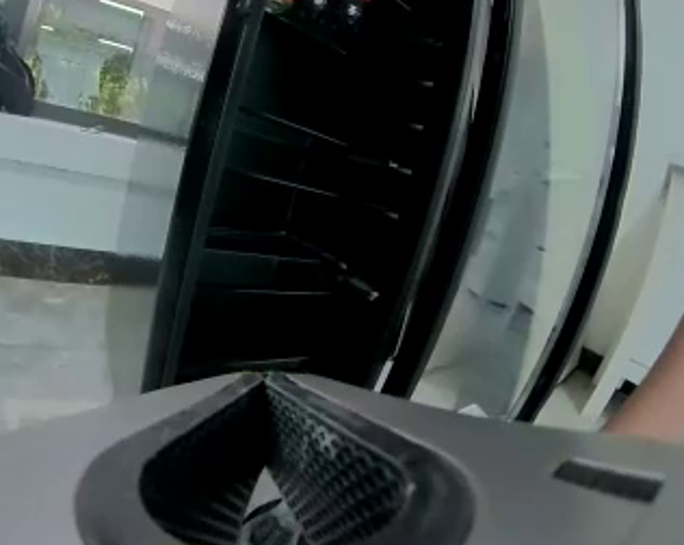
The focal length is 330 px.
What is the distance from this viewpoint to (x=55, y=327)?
20.15 inches

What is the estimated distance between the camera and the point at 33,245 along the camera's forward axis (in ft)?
1.853

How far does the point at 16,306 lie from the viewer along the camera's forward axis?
1.613 feet

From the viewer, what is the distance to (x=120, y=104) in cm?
79.9

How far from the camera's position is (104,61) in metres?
0.714

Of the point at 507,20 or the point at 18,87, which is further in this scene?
the point at 18,87

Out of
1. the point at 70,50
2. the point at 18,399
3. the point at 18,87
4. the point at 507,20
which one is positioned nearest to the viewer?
the point at 18,399

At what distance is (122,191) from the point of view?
0.665 meters

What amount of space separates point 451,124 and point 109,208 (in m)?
0.765

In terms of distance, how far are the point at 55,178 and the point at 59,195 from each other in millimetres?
44

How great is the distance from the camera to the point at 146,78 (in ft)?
2.699

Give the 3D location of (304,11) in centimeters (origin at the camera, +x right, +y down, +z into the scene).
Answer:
(-4.4, -43.9, 44.8)

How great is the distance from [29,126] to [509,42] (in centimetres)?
94.7

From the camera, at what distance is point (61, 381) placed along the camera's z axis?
0.411 meters

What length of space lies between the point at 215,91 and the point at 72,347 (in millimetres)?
577

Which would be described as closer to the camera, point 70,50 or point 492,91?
point 492,91

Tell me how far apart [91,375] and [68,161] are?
1.619ft

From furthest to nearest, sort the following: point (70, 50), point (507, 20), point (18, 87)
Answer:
1. point (70, 50)
2. point (18, 87)
3. point (507, 20)

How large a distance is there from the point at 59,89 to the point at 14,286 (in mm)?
626

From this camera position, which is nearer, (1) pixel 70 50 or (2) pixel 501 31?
(2) pixel 501 31

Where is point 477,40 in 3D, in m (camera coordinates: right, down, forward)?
(0.219, -0.332, 0.413)

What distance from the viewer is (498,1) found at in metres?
0.410

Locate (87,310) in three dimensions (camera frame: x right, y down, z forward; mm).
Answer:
(-577, 109, 616)
